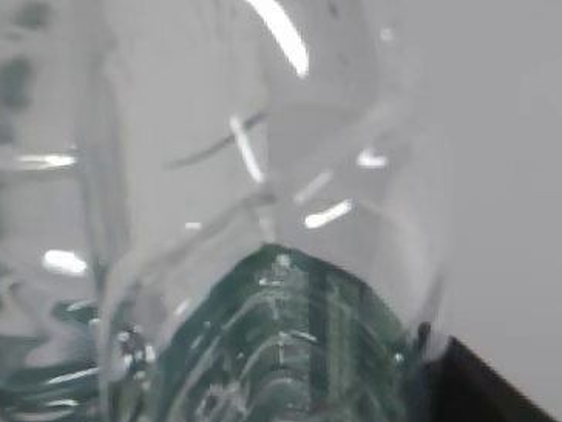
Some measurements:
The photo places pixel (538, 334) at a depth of 33.6 cm.
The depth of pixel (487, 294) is 33.5 cm.
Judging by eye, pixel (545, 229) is 32.5 cm from the camera.
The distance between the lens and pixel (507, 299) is 33.4 cm.
